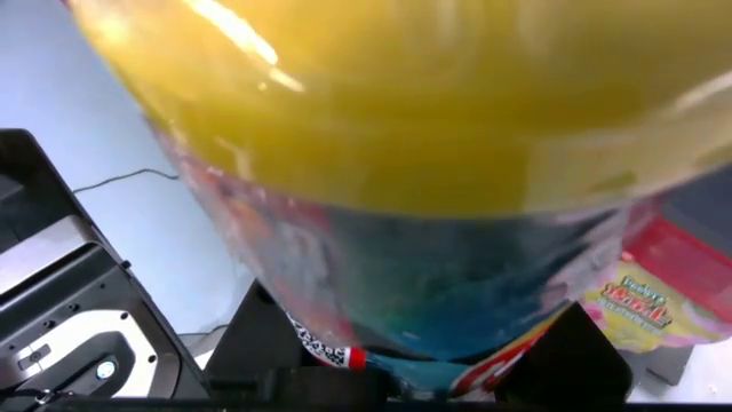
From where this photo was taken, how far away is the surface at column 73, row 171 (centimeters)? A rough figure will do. 144 cm
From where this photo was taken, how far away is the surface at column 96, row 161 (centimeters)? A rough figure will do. 145 cm
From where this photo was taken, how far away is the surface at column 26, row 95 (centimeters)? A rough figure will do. 159 cm
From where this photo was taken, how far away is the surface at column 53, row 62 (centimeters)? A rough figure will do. 167 cm
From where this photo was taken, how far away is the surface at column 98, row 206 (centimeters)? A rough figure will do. 137 cm
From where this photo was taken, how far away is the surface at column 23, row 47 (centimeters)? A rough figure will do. 171 cm
